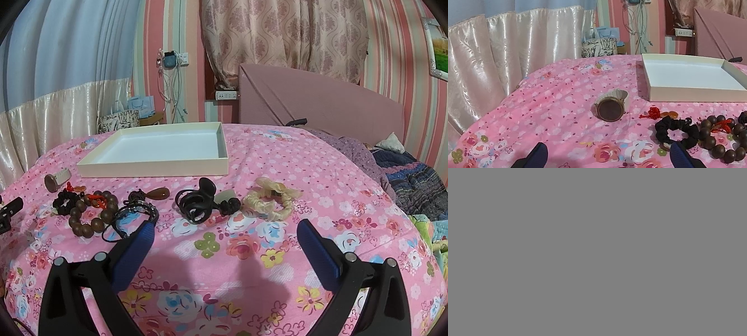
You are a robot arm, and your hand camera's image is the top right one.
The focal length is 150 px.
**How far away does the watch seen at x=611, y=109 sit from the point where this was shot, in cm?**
approximately 24.3 centimetres

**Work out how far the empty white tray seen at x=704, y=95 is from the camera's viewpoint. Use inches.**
approximately 10.1 inches

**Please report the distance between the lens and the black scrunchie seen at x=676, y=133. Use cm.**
approximately 20.6 centimetres

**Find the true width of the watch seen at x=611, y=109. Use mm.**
approximately 48 millimetres

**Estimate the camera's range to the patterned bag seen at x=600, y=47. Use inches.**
approximately 31.1 inches

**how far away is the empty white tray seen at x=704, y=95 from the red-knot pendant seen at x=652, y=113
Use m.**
approximately 0.126 metres

